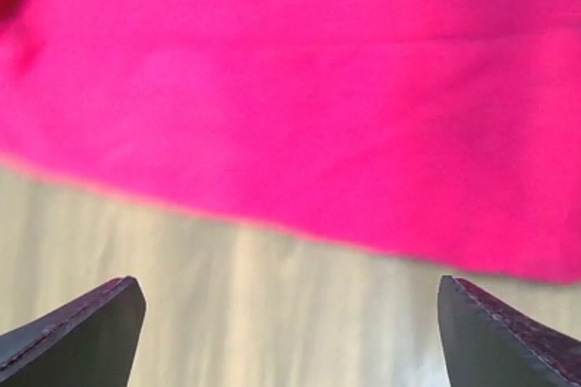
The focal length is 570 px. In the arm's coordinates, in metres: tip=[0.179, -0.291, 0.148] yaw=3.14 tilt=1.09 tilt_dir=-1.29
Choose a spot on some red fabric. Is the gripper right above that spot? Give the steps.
Red fabric: at (375, 58)
Spot straight below the gripper: (433, 290)
Gap right in the image ≈ -0.022 m
Gap up in the image ≈ 0.114 m
Image right, in the arm's axes = (cos(yaw), sin(yaw)) = (cos(3.14), sin(3.14)) = (-1.000, 0.002)
Image up, in the arm's axes = (-sin(yaw), cos(yaw)) = (-0.002, -1.000)
Move = gap right × image right + gap up × image up = -0.022 × (-1.000, 0.002) + 0.114 × (-0.002, -1.000) = (0.022, -0.114) m
Goal = tip + move = (0.179, -0.291) + (0.022, -0.114) = (0.201, -0.405) m
Length of the move = √(0.022² + (-0.114)²) = 0.116 m
Lined up (within 0.02 m)? 0.116 ≥ 0.02, so no
